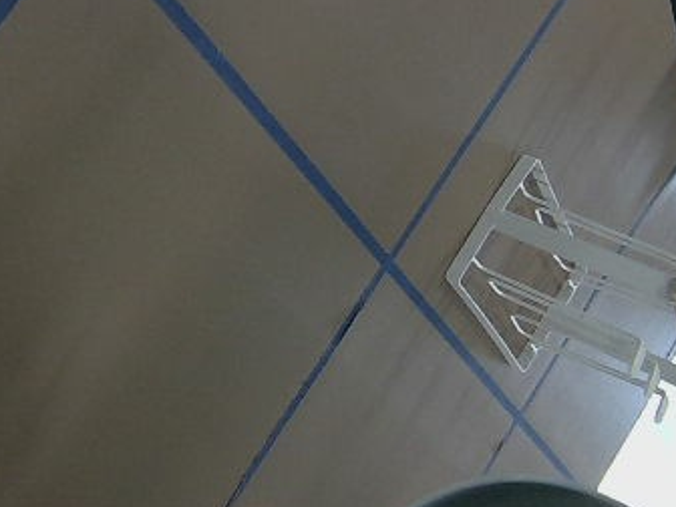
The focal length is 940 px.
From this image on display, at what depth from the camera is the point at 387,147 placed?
2.197ft

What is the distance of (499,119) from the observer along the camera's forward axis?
2.542 ft

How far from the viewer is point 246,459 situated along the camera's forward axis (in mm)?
689

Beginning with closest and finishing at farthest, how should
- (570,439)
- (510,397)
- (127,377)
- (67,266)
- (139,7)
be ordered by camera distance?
(139,7) → (67,266) → (127,377) → (510,397) → (570,439)

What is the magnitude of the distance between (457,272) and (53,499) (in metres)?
0.40

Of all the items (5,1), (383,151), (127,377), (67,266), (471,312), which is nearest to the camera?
(5,1)

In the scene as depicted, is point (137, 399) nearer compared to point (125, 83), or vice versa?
point (125, 83)

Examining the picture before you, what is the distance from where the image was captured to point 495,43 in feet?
2.38

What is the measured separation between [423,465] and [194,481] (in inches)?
12.90

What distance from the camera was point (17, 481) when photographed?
0.52 m

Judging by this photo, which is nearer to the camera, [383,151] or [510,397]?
[383,151]

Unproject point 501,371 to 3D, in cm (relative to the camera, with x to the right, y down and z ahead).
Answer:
(16.4, 11.8, 97.5)

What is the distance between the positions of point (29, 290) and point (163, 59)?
0.460ft

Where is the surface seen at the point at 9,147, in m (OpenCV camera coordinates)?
(-0.157, -0.050, 0.433)

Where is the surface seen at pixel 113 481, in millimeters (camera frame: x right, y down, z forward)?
(-141, 144, 587)

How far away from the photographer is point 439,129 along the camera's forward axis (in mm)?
714

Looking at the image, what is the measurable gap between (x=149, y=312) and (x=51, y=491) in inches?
4.73

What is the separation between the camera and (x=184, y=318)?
577 mm

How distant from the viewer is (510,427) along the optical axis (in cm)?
105.4

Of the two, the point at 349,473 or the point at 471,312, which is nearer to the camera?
the point at 349,473

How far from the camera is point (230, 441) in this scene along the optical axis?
26.17 inches

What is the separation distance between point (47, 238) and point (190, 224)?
99mm

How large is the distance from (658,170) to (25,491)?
0.81m
